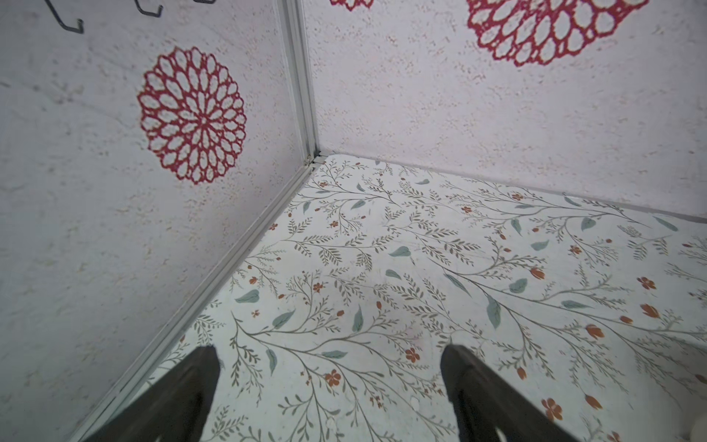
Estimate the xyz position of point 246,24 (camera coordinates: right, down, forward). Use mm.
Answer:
(-142, -286, 390)

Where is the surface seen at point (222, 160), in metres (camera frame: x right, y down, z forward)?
(-0.188, -0.090, 0.409)

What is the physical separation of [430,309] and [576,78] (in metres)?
0.36

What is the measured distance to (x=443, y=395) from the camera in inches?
9.56

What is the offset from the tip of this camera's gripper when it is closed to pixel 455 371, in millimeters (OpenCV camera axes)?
(42, 1, -7)

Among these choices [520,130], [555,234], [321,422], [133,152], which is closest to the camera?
[321,422]

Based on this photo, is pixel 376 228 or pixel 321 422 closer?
pixel 321 422

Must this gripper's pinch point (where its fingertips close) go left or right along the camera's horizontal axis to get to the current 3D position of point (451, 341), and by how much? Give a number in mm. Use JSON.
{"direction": "right", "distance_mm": 127}

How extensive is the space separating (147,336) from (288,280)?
215 mm

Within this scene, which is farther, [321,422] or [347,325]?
[347,325]

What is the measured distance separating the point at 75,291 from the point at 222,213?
0.20 meters

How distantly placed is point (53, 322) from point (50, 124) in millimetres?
192

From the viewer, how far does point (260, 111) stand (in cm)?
46.0

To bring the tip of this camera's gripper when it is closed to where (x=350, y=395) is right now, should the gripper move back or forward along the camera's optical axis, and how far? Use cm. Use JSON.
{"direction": "forward", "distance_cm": 15.5}

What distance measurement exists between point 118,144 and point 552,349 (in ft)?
1.70

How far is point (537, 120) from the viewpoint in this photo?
39.1 centimetres

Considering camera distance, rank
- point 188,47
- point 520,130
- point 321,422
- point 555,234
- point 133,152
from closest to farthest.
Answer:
1. point 321,422
2. point 133,152
3. point 188,47
4. point 555,234
5. point 520,130

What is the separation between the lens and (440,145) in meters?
0.48

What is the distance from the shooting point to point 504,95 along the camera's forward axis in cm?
39.1

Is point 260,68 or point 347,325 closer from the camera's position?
point 347,325

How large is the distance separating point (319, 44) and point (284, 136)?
17.6 cm

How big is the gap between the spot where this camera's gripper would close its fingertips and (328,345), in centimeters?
20.7

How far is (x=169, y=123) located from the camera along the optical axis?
0.32m

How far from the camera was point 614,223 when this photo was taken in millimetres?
362

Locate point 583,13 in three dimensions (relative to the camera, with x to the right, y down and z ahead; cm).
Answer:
(30.9, -24.0, 30.8)

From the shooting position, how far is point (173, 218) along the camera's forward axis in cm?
36.0

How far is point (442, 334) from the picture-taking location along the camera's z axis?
280 mm
